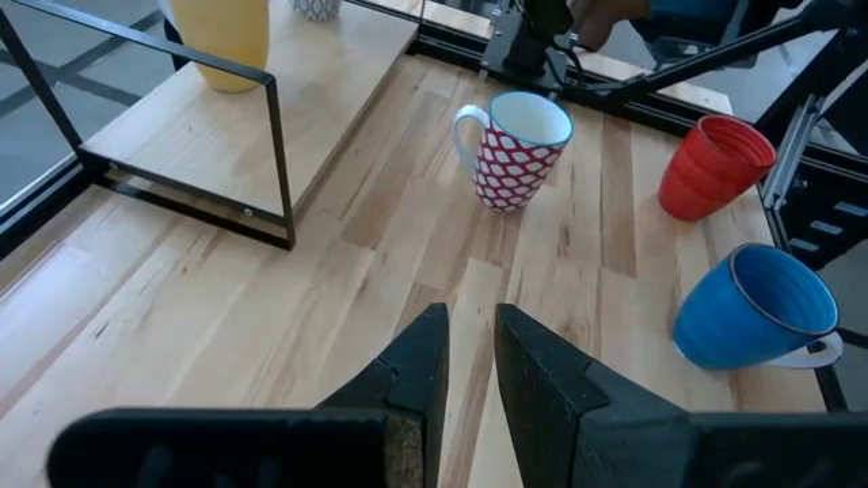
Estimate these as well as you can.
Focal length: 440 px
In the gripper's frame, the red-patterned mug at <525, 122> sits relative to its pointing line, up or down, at 0.022 m up.
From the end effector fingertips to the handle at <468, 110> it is 0.366 m.
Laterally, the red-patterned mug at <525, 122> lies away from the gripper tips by 0.079 m to the right.
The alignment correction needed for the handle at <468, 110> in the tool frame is 0.020 m to the right and 0.034 m up.
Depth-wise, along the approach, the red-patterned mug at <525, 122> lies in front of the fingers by 0.370 m.
